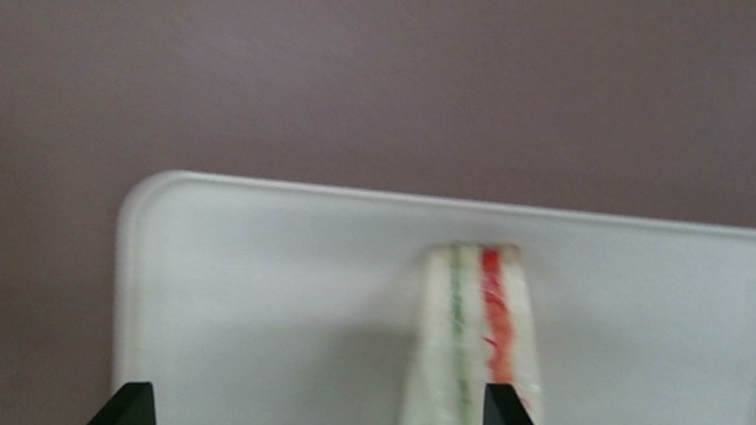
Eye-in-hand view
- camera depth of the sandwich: 26.9 cm
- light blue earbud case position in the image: No light blue earbud case in view
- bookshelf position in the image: Bookshelf not found
